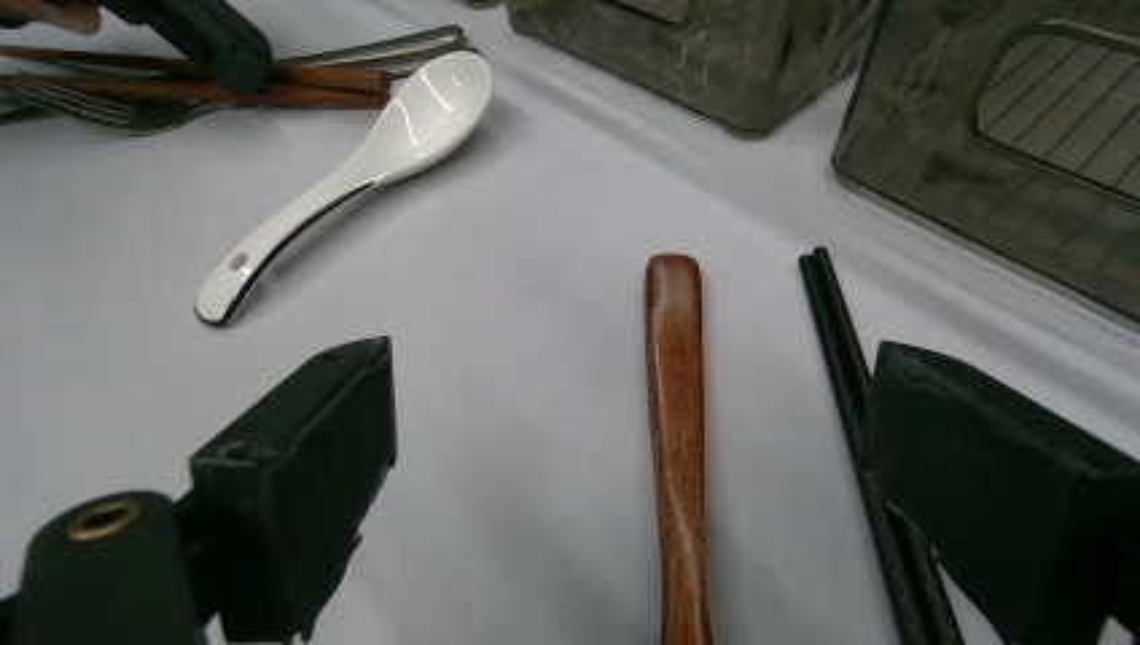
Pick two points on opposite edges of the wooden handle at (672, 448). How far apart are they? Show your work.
Physical size ≈ 1.1 cm
Edge pixels: (654, 449), (702, 448)
Apparent size = √((702 - 654)² + (449 - 448)²) = 48 px
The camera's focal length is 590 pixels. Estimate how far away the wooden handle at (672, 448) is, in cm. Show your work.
Depth = focal length × physical size / apparent size = 590 × 1.1 / 48 = 13.5 cm
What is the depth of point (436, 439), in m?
0.147
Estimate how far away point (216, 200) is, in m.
0.218
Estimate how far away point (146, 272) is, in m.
0.196
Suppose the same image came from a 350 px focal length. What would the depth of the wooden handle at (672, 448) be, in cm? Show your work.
Depth = focal length × physical size / apparent size = 350 × 1.1 / 48 = 8.0 cm
